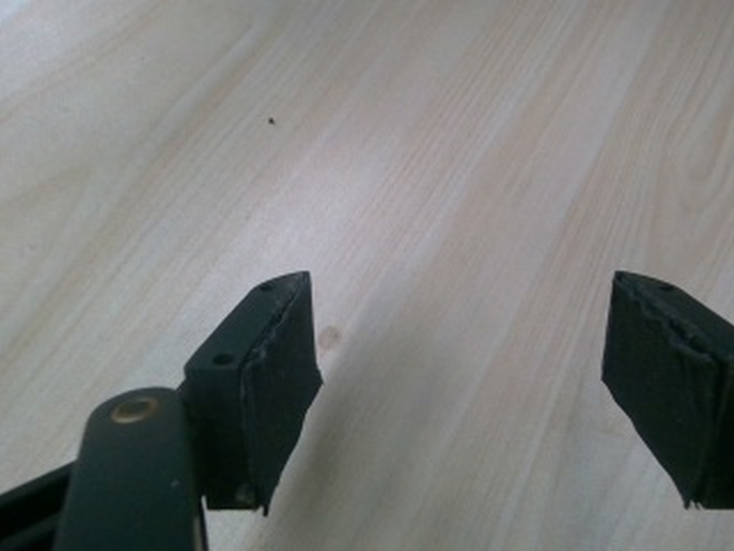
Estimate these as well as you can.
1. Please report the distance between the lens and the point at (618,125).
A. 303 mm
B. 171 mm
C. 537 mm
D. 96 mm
B
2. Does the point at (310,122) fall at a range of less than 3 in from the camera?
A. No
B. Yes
A
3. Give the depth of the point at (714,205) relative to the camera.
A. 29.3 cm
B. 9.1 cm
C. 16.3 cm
C
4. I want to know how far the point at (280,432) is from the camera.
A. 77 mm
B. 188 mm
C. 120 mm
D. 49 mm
A
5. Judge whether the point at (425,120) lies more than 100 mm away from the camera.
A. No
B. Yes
B
